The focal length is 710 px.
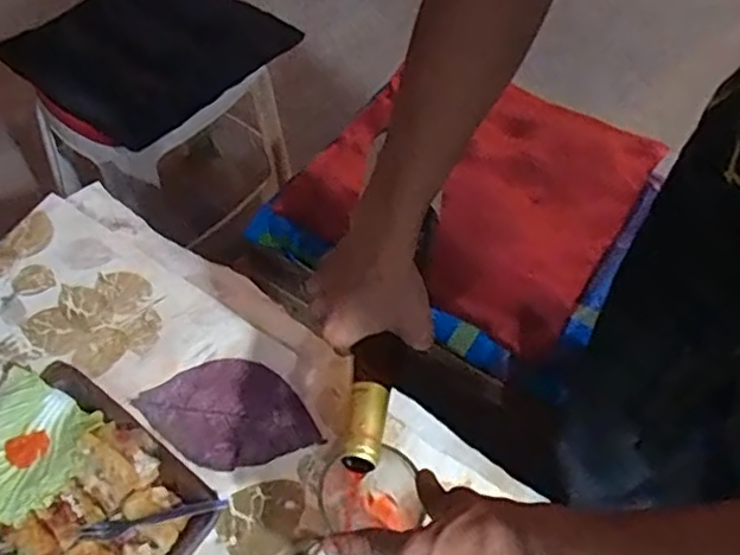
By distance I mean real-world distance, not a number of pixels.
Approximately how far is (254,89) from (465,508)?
0.942m

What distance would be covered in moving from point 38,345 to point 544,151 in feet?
2.118

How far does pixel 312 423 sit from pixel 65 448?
0.227m

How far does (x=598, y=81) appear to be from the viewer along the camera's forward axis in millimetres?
1772

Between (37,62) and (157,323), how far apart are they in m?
0.539

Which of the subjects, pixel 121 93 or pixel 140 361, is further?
pixel 121 93

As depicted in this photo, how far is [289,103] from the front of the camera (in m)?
1.901

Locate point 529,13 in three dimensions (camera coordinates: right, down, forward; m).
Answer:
(0.094, -0.159, 0.436)

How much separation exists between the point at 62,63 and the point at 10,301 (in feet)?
1.593

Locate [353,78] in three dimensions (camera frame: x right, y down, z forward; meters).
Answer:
(-0.050, -0.564, 1.987)

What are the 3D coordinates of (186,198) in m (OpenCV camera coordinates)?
(-0.399, -0.171, 1.485)

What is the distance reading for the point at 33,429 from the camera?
2.065 feet

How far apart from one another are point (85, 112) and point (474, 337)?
2.159 ft

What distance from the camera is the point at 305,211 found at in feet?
2.925

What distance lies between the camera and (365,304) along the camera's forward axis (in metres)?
0.520

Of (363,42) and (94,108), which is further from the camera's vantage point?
(363,42)

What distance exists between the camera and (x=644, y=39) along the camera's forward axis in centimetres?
175.2

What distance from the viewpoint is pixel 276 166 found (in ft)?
4.473

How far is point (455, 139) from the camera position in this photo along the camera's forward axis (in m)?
0.474

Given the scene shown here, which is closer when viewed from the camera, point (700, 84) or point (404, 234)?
point (404, 234)

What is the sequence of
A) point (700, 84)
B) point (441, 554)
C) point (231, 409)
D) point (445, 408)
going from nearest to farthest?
point (441, 554) → point (231, 409) → point (445, 408) → point (700, 84)

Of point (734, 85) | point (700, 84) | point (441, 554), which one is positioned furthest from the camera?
point (700, 84)

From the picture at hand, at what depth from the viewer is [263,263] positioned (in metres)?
0.946
